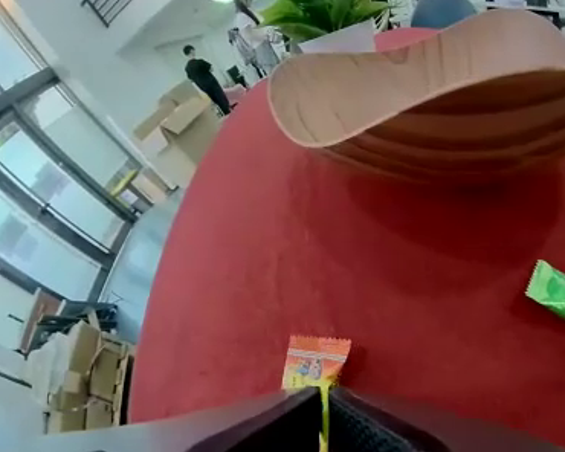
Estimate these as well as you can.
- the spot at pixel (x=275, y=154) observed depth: 1 foot
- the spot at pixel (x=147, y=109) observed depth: 11 feet
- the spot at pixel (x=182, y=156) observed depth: 8 feet
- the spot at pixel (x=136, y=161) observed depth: 11 feet
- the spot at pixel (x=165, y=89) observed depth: 12 feet
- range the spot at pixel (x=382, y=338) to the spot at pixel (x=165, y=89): 16 feet
